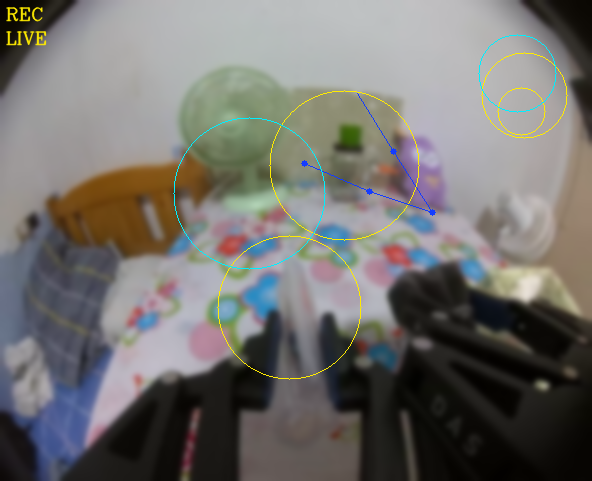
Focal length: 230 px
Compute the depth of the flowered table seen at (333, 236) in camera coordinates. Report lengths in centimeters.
42.6 cm
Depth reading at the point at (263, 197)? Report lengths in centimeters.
52.6 cm
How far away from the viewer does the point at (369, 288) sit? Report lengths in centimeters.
32.1 cm
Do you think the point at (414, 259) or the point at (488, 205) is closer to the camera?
the point at (414, 259)
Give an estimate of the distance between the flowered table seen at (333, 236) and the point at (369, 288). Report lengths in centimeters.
14.0 cm
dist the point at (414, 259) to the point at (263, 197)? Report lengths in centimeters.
36.2 cm
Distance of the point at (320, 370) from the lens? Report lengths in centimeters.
8.6 cm
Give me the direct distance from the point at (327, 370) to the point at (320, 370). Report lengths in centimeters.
0.7 cm
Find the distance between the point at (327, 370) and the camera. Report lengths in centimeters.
7.9 cm
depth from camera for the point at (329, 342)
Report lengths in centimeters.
8.8 cm
